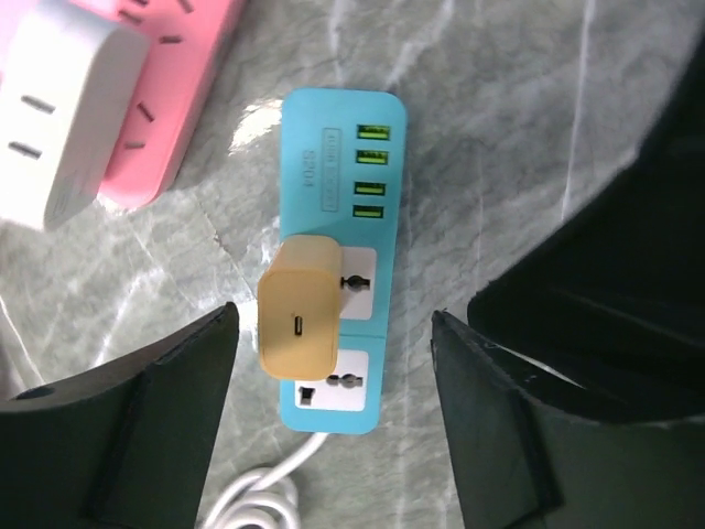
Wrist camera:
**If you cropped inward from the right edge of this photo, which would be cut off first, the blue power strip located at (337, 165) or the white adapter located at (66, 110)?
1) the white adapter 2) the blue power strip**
2

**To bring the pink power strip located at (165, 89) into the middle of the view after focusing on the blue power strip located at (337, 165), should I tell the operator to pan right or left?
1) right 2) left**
2

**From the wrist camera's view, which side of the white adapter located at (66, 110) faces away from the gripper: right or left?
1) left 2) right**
1

